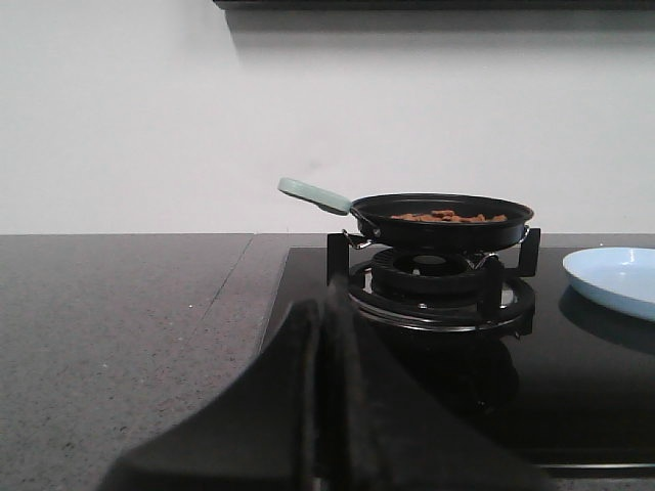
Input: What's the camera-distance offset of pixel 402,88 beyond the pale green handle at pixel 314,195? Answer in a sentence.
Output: Subtracting the depth of the pale green handle at pixel 314,195 from that of pixel 402,88 gives 12.1 in.
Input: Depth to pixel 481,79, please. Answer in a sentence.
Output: The scene depth at pixel 481,79 is 27.6 in.
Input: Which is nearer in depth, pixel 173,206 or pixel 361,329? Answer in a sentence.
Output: Between pixel 361,329 and pixel 173,206, the nearer to the camera turns out to be pixel 361,329.
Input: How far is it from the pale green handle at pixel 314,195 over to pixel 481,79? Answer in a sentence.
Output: The pale green handle at pixel 314,195 and pixel 481,79 sit about 16.4 in from each other.
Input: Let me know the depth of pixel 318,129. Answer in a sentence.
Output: From the viewpoint of this photo, pixel 318,129 is 28.3 in away.
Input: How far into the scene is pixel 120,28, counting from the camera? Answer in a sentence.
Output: In camera coordinates, pixel 120,28 has a depth of 26.9 in.
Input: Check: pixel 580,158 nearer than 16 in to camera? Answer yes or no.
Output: No.
